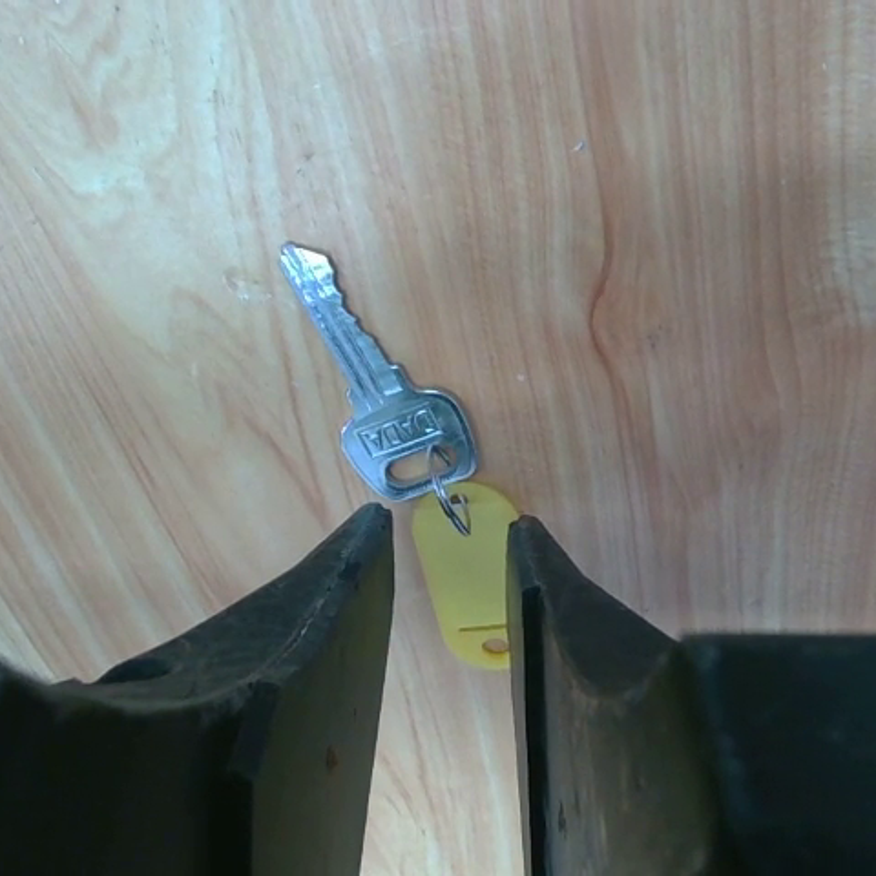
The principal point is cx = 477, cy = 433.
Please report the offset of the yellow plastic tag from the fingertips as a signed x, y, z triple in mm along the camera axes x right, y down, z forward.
(2, 8, 14)

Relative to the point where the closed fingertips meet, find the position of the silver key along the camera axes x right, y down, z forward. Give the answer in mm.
(-7, -20, 0)

